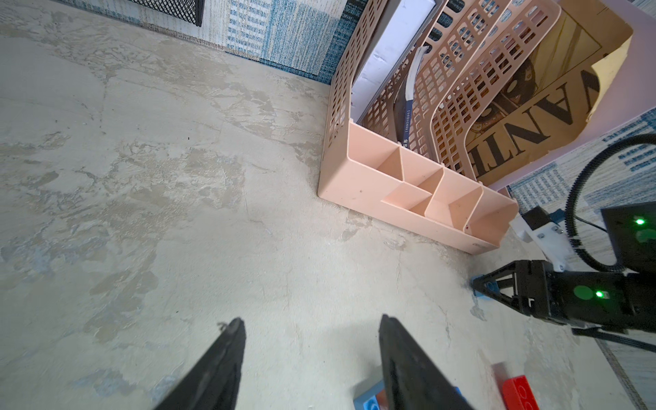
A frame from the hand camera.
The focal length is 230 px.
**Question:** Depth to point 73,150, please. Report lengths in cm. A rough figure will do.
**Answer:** 24 cm

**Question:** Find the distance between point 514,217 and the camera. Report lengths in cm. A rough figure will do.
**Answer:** 38 cm

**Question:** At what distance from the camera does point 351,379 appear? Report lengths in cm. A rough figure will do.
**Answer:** 24 cm

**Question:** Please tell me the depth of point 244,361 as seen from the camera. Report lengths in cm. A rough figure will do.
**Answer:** 21 cm

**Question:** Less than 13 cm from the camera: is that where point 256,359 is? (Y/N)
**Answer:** N

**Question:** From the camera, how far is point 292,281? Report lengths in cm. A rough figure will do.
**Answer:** 27 cm

